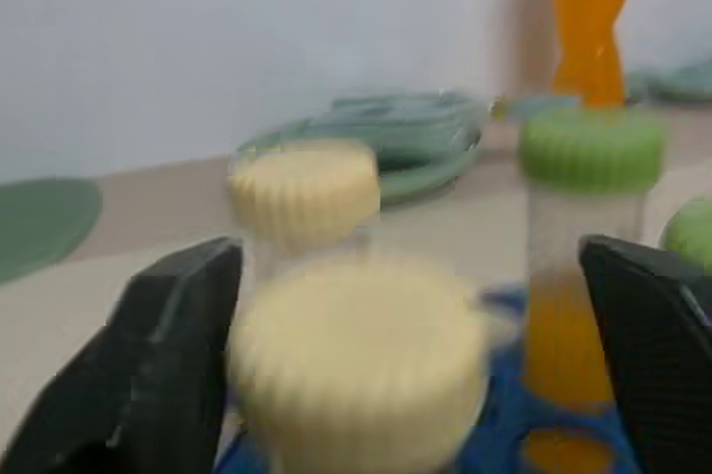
(1) Of the statements the green screw cap seen at column 575, row 150 is nearer or the cream cap seen at column 357, row 357 is nearer, regarding closeness to the lens, which one holds?
(A) the green screw cap is nearer
(B) the cream cap is nearer
Solution: B
(2) Always grabbing the rightmost remaining item in view, which of the green screw cap seen at column 575, row 150 or the cream cap seen at column 357, row 357 gets picked second?
(A) the green screw cap
(B) the cream cap
Solution: B
(3) In standard image pixel coordinates, would the check x(the green screw cap seen at column 575, row 150) > x(the cream cap seen at column 357, row 357) pass?
(A) no
(B) yes
Solution: B
